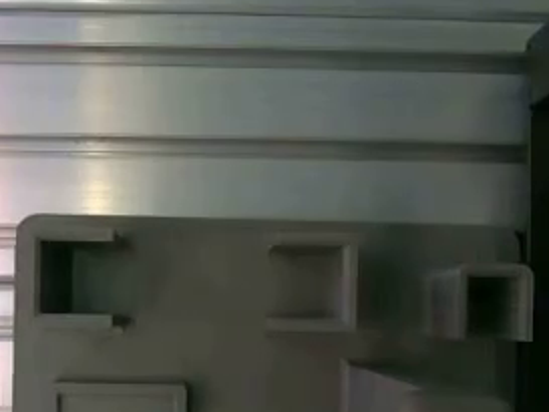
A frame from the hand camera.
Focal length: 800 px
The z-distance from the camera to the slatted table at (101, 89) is 0.352 metres.
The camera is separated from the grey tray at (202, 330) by 0.335 metres.
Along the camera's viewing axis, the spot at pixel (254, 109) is 0.355 metres out.
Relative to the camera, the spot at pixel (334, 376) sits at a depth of 0.337 metres.
